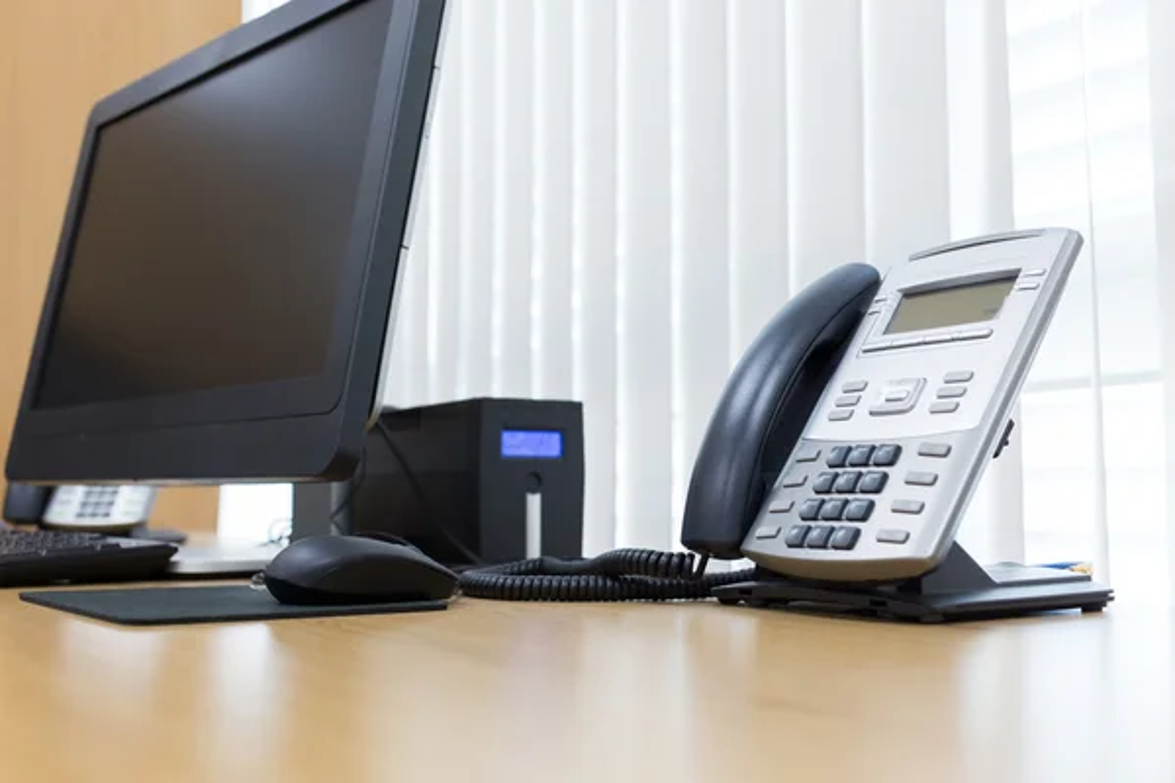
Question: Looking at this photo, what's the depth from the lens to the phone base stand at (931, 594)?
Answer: 998 millimetres

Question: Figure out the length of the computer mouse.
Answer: 106 millimetres

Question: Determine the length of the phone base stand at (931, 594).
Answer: 217 millimetres

